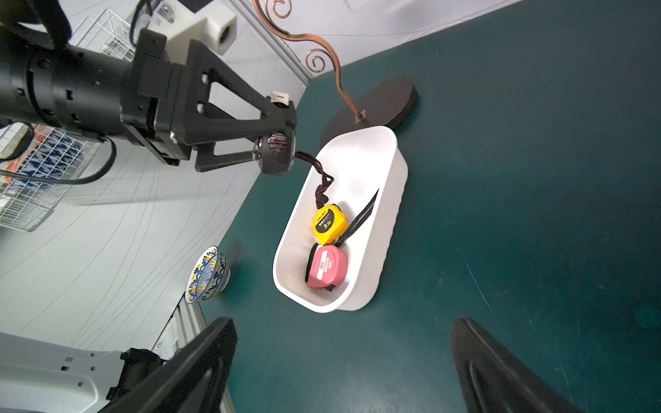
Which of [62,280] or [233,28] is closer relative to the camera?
[233,28]

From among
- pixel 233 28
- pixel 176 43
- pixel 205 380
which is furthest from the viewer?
pixel 233 28

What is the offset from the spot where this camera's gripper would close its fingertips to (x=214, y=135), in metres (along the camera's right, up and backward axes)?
(-0.091, 0.097, -0.077)

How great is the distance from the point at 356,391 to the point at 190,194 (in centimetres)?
62.0

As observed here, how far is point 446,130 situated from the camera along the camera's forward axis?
1.128ft

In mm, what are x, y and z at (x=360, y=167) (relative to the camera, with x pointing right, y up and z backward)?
(46, 60, -423)

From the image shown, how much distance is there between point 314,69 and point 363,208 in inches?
22.39

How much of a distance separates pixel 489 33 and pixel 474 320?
0.417m

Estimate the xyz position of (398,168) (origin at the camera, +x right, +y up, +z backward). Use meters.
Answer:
(0.082, 0.041, -0.305)

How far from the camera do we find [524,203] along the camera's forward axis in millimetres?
239

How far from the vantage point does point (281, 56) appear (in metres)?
0.724

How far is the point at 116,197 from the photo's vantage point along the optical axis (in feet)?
1.818

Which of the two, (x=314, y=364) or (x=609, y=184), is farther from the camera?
(x=314, y=364)

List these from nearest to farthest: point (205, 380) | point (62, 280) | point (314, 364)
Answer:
point (205, 380), point (314, 364), point (62, 280)

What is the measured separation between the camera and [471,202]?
27.3cm

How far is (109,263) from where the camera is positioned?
56.9 centimetres

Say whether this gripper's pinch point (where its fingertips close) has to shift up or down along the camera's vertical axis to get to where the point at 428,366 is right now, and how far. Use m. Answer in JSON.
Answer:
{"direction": "down", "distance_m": 0.099}

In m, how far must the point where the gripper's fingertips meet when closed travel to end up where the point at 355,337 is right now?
0.218

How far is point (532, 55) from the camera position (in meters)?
0.312

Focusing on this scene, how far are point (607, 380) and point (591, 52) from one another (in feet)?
1.038

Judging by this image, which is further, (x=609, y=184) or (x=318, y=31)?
(x=318, y=31)

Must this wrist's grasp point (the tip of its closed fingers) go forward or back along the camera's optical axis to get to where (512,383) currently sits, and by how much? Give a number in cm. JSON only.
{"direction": "back", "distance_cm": 3.1}

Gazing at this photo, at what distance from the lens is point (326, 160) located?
0.409m

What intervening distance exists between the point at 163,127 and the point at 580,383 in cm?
33.7

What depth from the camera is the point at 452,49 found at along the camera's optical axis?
420mm

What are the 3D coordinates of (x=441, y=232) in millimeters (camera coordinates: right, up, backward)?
(127, -34, -279)

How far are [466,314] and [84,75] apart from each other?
0.361 metres
